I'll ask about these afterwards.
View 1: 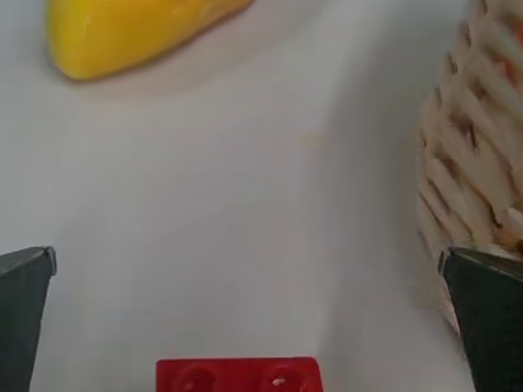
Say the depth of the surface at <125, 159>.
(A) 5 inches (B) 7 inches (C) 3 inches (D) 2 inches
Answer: B
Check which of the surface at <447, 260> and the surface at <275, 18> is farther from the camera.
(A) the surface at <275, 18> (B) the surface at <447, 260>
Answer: A
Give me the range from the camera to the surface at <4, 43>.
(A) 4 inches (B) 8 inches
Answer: B
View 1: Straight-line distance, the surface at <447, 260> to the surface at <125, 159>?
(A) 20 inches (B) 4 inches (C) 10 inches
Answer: B
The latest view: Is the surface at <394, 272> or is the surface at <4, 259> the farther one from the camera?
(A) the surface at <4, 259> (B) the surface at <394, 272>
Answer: B
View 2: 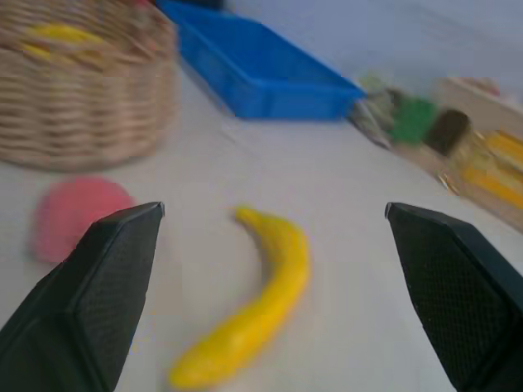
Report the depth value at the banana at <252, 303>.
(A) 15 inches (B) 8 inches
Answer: B
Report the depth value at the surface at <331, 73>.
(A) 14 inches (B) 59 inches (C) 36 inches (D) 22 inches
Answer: D
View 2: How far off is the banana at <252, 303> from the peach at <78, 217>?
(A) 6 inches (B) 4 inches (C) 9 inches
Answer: B
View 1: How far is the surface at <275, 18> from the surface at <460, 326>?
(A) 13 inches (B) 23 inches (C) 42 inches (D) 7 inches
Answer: D
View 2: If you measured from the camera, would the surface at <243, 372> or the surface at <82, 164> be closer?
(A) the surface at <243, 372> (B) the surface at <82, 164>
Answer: A
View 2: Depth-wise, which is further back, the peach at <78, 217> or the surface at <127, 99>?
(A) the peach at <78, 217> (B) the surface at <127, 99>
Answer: B
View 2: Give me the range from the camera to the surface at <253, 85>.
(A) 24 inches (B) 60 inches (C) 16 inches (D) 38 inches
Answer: C
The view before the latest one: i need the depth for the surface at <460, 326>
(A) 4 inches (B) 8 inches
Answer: A
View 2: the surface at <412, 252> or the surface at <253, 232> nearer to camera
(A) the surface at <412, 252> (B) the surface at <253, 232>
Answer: A
